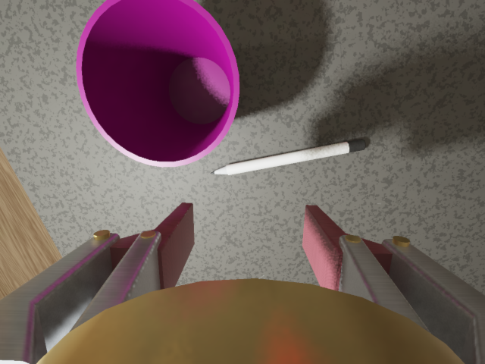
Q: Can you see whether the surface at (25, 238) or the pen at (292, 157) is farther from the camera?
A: surface at (25, 238)
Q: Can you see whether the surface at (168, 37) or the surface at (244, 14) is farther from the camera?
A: surface at (244, 14)
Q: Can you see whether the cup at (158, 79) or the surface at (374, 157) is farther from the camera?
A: surface at (374, 157)
